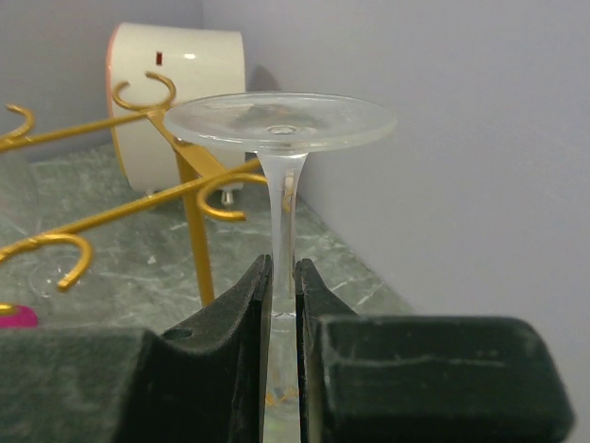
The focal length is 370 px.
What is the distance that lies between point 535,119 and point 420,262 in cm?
22.9

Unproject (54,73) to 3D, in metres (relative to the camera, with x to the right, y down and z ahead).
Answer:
(-0.413, -0.254, 0.635)

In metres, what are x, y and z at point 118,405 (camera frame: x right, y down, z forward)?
(-0.015, 0.016, 0.032)

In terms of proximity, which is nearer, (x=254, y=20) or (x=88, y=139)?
(x=254, y=20)

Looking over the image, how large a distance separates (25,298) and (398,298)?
49.9cm

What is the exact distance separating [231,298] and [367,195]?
44.1cm

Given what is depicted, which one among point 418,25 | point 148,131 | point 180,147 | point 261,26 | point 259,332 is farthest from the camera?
point 261,26

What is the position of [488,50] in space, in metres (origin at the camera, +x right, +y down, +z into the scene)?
(0.165, -0.146, 0.311)

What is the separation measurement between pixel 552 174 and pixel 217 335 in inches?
13.17

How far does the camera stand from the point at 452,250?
43.0 centimetres

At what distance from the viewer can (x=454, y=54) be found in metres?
0.337

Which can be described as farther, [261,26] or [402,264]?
[261,26]

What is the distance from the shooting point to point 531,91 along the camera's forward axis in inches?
11.61

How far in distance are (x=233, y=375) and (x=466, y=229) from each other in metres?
0.390

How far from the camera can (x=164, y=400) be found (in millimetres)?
43

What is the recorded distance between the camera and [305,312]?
8.9 centimetres

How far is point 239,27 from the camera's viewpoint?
63.2cm

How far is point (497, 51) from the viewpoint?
30.6 cm

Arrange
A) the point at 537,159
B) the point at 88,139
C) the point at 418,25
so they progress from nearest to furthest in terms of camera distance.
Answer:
1. the point at 537,159
2. the point at 418,25
3. the point at 88,139

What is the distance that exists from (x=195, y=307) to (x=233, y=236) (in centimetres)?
13.6

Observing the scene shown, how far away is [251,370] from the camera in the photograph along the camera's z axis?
87 millimetres

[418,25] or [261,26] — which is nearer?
[418,25]

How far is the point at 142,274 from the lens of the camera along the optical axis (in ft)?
1.709
